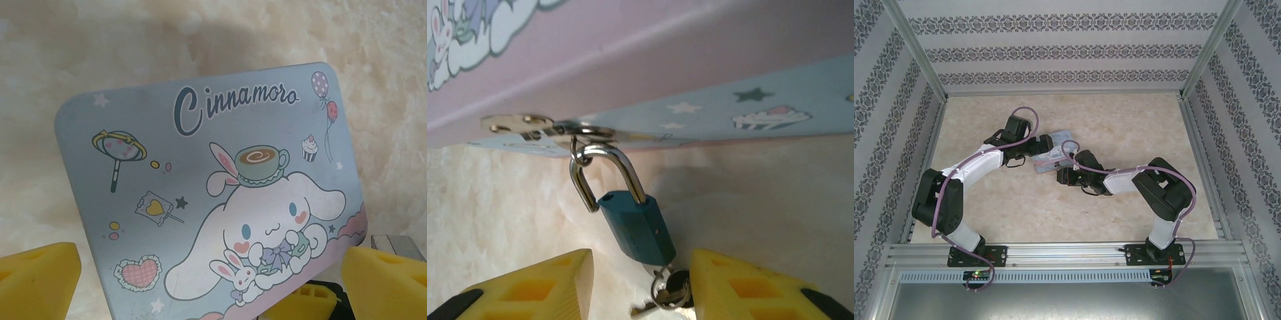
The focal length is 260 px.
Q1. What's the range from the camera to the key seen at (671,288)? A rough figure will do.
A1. approx. 4 inches

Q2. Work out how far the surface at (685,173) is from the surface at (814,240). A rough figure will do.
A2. approx. 2 inches

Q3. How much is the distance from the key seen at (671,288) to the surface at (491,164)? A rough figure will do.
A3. approx. 7 inches

